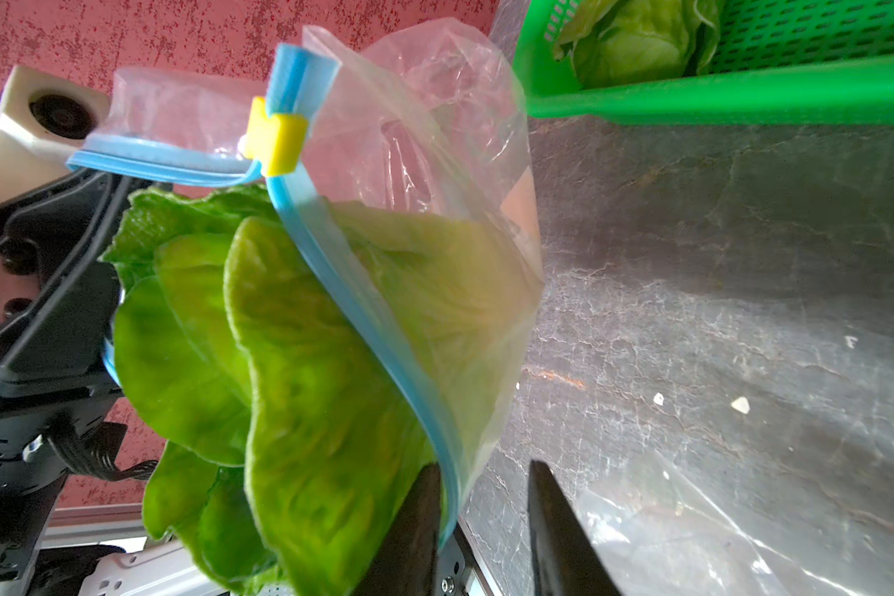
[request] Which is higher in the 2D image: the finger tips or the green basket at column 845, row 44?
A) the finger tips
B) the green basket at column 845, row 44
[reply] B)
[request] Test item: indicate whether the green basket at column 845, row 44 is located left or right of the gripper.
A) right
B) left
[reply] A)
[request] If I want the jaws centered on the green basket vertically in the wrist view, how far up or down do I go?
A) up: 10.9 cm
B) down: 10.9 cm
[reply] A)
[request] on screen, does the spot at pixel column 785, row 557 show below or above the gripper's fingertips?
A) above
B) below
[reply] B)
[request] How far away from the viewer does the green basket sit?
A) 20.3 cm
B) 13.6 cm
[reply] A)
